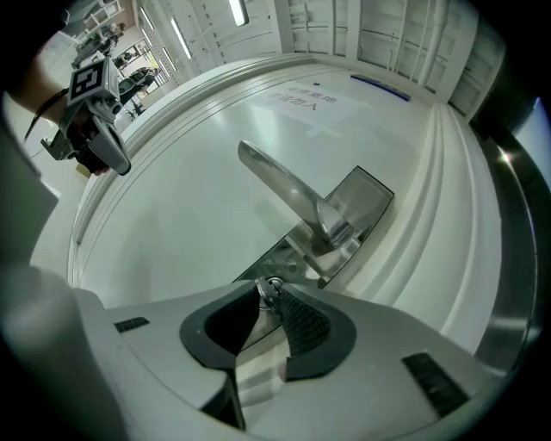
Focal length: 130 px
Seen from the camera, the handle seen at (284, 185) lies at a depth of 10 centimetres.
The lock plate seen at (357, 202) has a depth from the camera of 15 centimetres.
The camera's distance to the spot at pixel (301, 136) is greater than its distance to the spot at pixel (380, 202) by 7 centimetres.
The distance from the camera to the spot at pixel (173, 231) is 18 centimetres.
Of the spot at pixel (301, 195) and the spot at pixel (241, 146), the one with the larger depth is the spot at pixel (241, 146).
